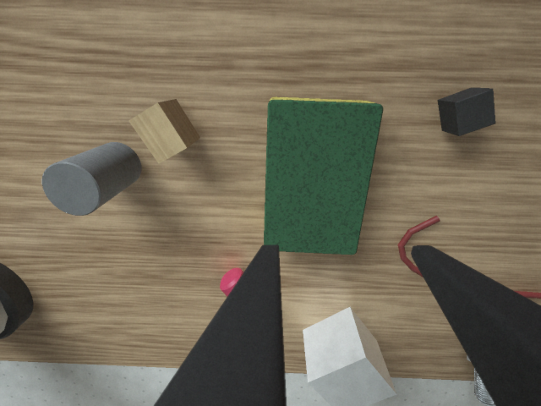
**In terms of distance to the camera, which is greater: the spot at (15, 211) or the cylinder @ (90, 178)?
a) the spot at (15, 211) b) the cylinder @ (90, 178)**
a) the spot at (15, 211)

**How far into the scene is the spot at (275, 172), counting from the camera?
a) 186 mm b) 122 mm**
a) 186 mm

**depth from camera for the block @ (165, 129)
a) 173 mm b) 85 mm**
a) 173 mm

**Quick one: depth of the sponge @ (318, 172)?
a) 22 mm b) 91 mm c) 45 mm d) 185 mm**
d) 185 mm

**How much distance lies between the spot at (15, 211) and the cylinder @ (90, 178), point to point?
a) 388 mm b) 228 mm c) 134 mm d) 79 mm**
c) 134 mm

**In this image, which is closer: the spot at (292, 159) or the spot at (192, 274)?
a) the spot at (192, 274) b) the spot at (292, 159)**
b) the spot at (292, 159)

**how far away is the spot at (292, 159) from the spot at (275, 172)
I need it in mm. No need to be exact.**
14 mm.

